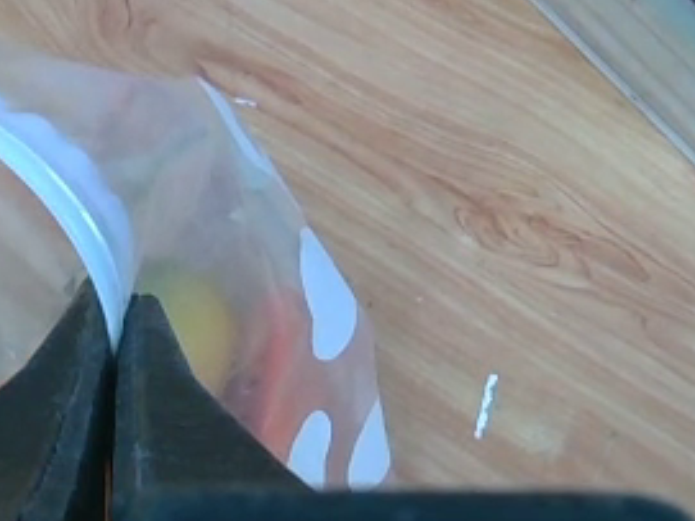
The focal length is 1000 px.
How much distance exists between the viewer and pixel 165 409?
97 mm

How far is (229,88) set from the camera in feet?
1.39

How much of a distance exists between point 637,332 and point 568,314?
29mm

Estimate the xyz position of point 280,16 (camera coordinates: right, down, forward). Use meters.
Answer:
(-0.029, -0.107, 0.435)

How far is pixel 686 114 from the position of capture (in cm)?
43.7

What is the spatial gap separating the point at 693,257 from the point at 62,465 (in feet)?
1.31

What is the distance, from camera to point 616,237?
17.32 inches

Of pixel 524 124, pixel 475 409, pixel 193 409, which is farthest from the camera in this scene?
pixel 524 124

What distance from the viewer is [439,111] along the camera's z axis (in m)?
0.44

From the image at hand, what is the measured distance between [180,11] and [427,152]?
0.12 m

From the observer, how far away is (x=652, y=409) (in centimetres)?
42.4

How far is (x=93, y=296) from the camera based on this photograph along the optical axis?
0.14 m

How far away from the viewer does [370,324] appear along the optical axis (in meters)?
0.41

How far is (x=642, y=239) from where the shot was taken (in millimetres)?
442

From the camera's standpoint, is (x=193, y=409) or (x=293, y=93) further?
(x=293, y=93)

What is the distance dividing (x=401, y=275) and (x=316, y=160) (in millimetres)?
59

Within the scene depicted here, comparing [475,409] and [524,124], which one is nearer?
[475,409]

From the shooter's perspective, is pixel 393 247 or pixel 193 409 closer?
pixel 193 409

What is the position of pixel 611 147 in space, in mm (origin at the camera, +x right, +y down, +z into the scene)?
(110, -49, 450)

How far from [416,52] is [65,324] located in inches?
13.39

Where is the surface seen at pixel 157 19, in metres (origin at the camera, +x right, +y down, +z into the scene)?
(-0.082, -0.105, 0.422)

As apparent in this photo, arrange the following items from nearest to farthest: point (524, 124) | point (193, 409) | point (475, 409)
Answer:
point (193, 409), point (475, 409), point (524, 124)

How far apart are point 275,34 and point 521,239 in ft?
0.44
